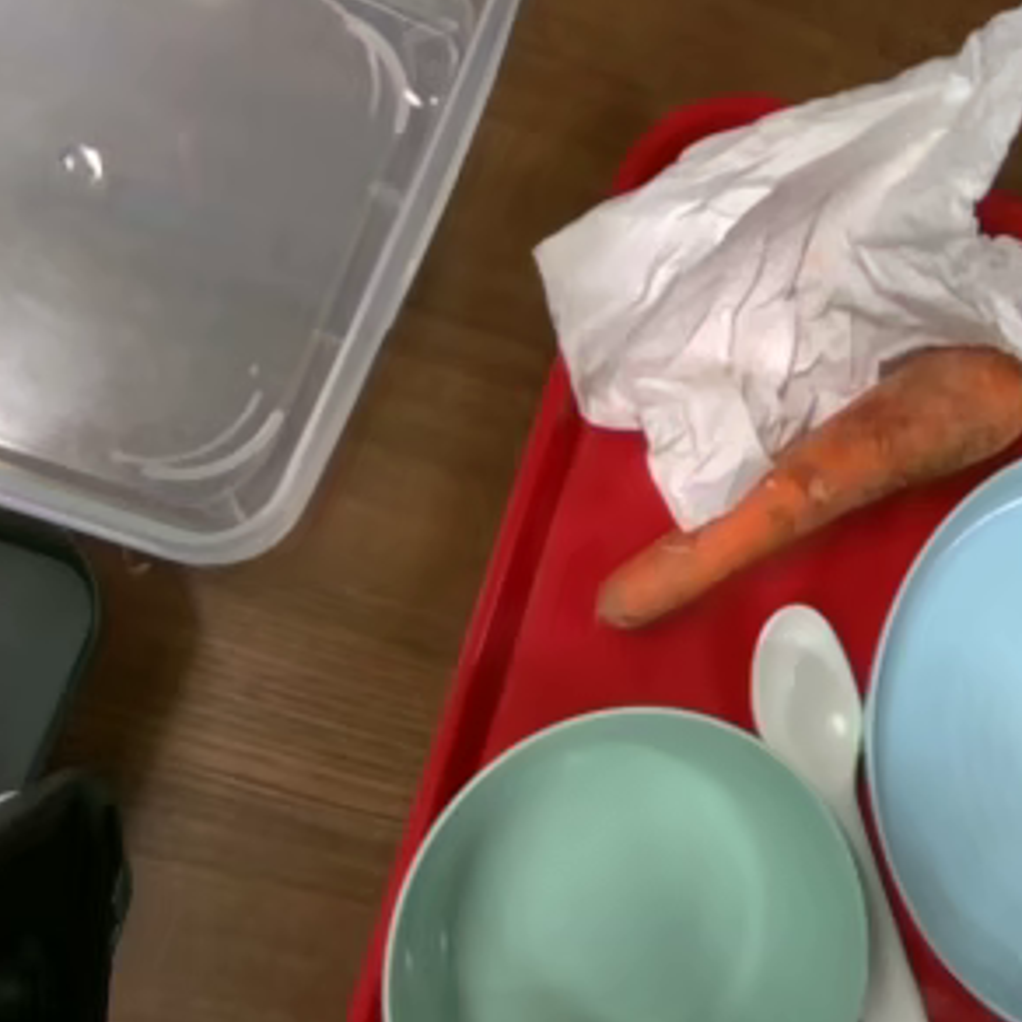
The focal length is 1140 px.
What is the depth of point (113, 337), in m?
0.30
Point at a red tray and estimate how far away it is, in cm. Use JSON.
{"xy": [547, 670], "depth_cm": 32.2}
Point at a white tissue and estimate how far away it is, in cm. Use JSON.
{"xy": [789, 264], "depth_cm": 33.6}
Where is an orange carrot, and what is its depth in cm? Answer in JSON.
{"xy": [943, 411], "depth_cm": 33.0}
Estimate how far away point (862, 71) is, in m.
0.39
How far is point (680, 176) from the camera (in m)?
0.33
